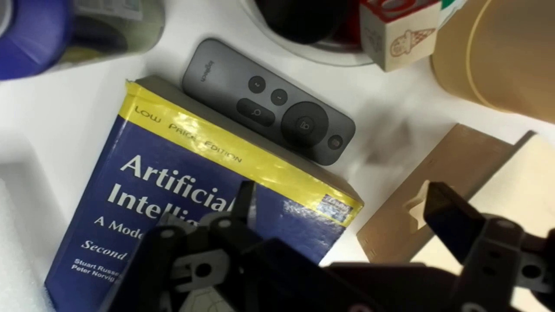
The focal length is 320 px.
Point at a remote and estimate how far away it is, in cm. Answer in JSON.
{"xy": [228, 82], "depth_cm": 23.7}
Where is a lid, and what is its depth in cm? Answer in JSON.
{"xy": [35, 36], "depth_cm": 9.6}
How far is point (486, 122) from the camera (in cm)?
28.0
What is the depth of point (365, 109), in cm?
26.2
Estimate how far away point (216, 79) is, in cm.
23.5
